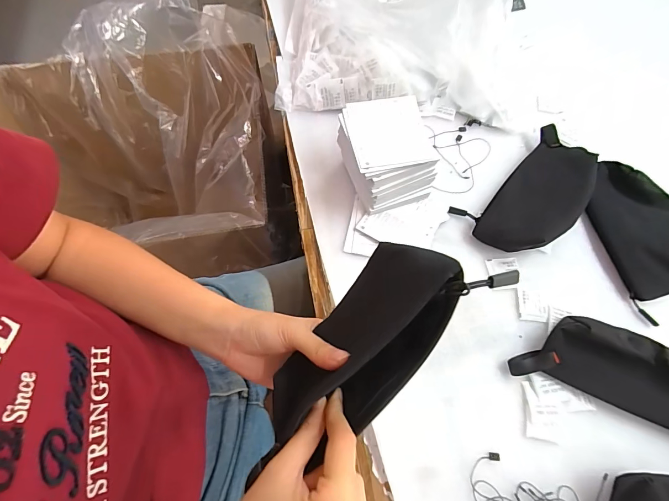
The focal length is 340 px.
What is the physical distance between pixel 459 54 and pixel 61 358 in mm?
555

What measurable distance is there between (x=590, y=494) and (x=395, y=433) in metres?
0.203

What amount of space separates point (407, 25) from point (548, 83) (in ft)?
1.119

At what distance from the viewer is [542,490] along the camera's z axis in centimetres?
34.1

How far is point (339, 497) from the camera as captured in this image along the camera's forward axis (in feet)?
0.601

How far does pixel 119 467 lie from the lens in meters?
0.242

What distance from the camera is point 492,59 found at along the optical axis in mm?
523

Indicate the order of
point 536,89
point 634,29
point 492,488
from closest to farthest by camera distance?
1. point 492,488
2. point 536,89
3. point 634,29

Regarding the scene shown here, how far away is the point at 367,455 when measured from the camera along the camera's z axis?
355mm

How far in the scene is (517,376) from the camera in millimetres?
380

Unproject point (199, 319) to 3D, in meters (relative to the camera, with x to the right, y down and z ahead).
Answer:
(-0.120, 0.061, 0.298)

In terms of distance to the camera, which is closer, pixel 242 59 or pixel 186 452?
pixel 186 452

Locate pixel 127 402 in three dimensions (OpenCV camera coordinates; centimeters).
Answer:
(-16.1, 11.8, 26.2)

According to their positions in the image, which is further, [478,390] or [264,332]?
[478,390]

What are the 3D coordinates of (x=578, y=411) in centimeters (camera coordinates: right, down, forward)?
(26.8, 17.7, 36.9)

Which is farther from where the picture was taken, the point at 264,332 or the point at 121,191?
the point at 121,191

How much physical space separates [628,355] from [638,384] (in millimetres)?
37

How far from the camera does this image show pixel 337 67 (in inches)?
20.13

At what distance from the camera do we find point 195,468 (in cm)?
30.2

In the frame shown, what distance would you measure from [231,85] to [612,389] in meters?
0.863

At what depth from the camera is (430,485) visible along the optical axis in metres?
0.344

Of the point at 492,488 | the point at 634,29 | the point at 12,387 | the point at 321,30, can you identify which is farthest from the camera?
the point at 634,29

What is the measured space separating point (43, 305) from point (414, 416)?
1.134 feet
